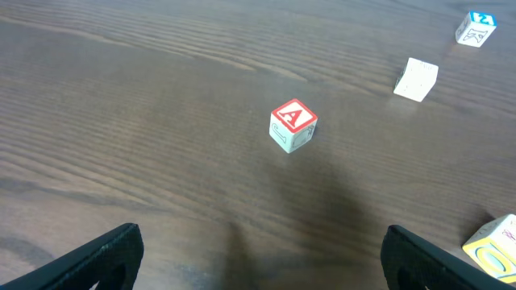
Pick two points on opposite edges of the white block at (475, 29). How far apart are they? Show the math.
True size ≈ 3.5 cm
Endpoints: (463, 21), (487, 36)
Apparent size = sqrt((487 - 463)^2 + (36 - 21)^2) = 28 px
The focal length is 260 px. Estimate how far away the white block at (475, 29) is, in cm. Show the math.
Distance from the camera = focal length * true size / apparent size = 260 * 3.5 / 28 = 32.5 cm
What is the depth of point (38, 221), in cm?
19.7
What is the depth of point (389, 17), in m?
0.383
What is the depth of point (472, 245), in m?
0.183
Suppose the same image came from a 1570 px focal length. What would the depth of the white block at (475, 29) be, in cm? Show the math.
Distance from the camera = focal length * true size / apparent size = 1570 * 3.5 / 28 = 196.2 cm
